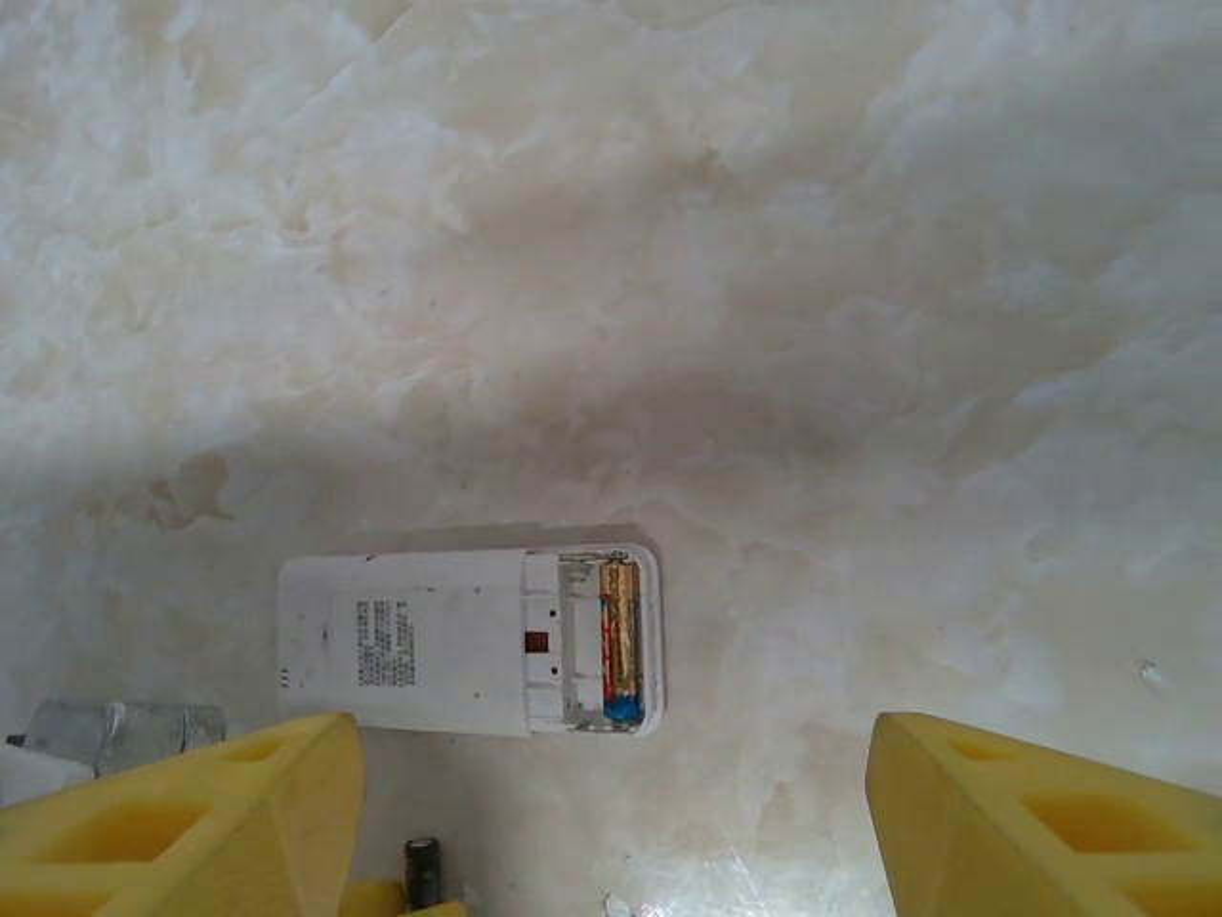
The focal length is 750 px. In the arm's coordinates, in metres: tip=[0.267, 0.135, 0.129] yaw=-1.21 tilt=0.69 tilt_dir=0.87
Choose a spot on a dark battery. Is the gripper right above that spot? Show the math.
Dark battery: at (422, 851)
Where the gripper would land: (777, 653)
Gap right in the picture: about -0.107 m
Gap up in the picture: about -0.061 m
Picture right, in the arm's axes = (cos(yaw), sin(yaw)) = (cos(-1.21), sin(-1.21)) = (0.353, -0.936)
Picture up, in the arm's axes = (-sin(yaw), cos(yaw)) = (0.936, 0.353)
Move = gap right * picture right + gap up * picture up = -0.107 * (0.353, -0.936) + (-0.061) * (0.936, 0.353) = (-0.095, 0.079) m
New position = tip + move = (0.267, 0.135) + (-0.095, 0.079) = (0.172, 0.214) m
Length of the move = sqrt((-0.095)^2 + 0.079^2) = 0.124 m
Lined up (within 0.02 m)? 0.124 >= 0.02, so no
